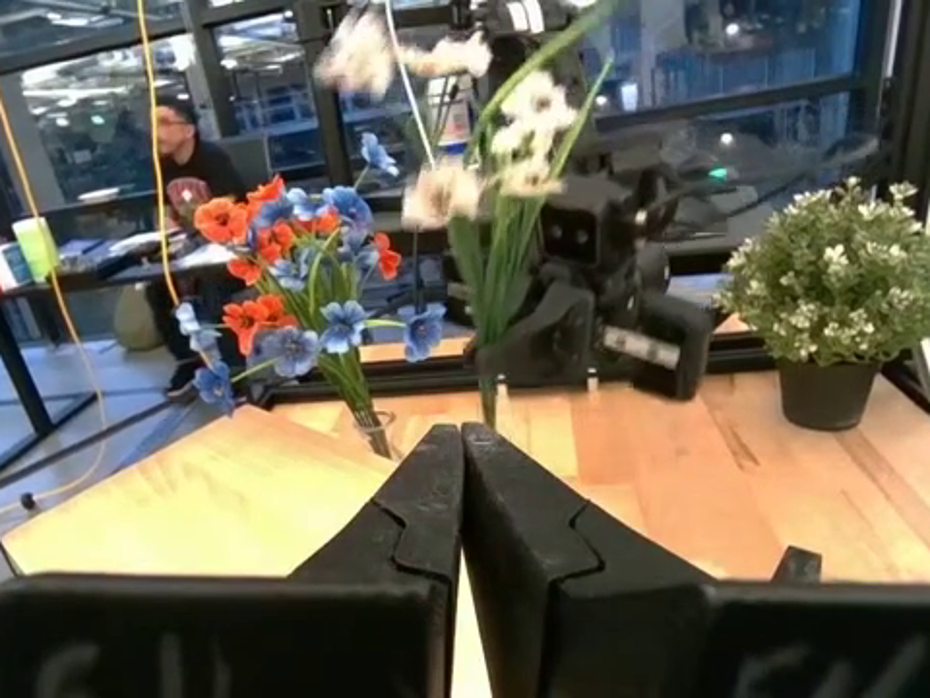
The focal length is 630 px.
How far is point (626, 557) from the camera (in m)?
0.062
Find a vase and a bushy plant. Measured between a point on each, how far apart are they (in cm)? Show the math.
Vase: at (826, 390), depth ~ 57.1 cm
Bushy plant: at (843, 287), depth ~ 51.0 cm
Difference across the image ~ 9.2 cm
Depth difference = 57.1 - 51.0 = 6.1 cm
Distance = sqrt(difference across the image**2 + depth difference**2) = sqrt(9.2**2 + 6.1**2) = 11.0 cm
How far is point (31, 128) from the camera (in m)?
3.462
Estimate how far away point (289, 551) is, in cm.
34.1
